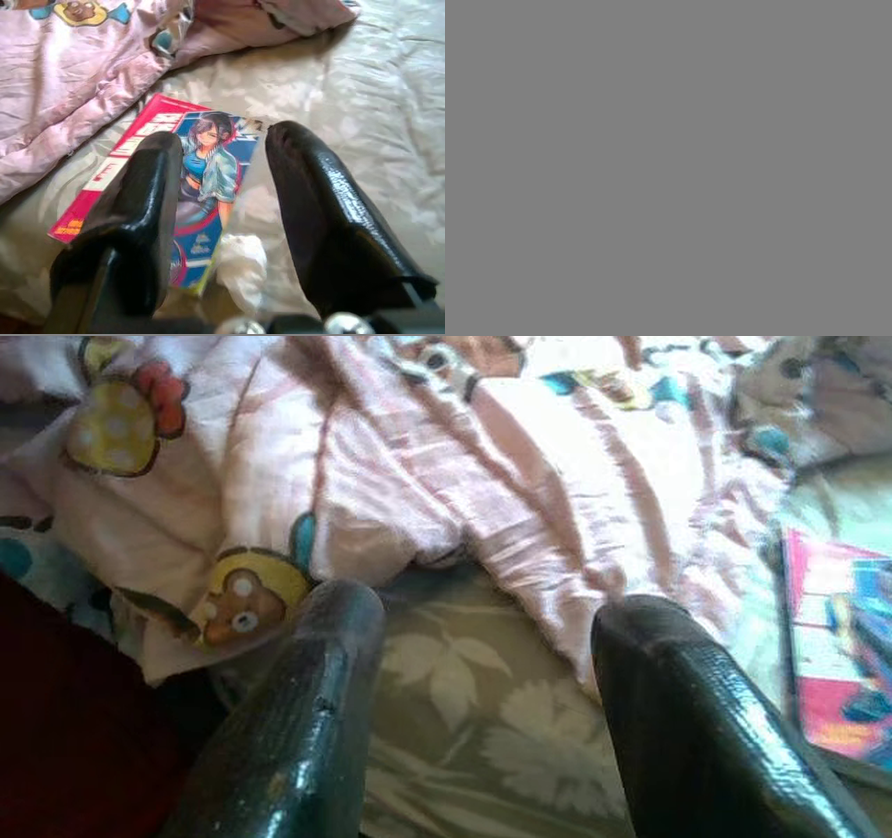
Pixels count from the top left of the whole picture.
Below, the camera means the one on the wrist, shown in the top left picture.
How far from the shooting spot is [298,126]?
0.292 ft

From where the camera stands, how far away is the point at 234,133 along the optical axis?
0.315 metres

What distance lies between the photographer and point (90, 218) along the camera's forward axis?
0.069m

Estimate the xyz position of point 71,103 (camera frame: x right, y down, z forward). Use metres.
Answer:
(-0.171, -0.068, 0.320)

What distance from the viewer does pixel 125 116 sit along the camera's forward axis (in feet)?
1.084

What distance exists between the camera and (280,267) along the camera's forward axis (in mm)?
254

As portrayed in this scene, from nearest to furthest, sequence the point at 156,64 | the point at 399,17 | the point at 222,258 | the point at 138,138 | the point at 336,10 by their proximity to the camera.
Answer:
the point at 222,258 → the point at 138,138 → the point at 156,64 → the point at 336,10 → the point at 399,17

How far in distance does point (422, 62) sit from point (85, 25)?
1.828 feet

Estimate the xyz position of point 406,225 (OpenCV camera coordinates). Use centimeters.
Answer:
(19.5, 6.4, 29.3)

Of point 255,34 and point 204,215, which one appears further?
point 255,34

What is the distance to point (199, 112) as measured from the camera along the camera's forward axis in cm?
33.3

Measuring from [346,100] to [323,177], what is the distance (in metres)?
0.397

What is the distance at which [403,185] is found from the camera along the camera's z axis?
1.063 ft

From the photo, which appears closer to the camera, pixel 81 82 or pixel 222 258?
pixel 222 258

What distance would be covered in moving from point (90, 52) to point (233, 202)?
0.901 ft

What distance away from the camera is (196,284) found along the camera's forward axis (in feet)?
0.709

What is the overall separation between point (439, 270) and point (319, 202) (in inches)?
11.40

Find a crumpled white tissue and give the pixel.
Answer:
(244, 268)
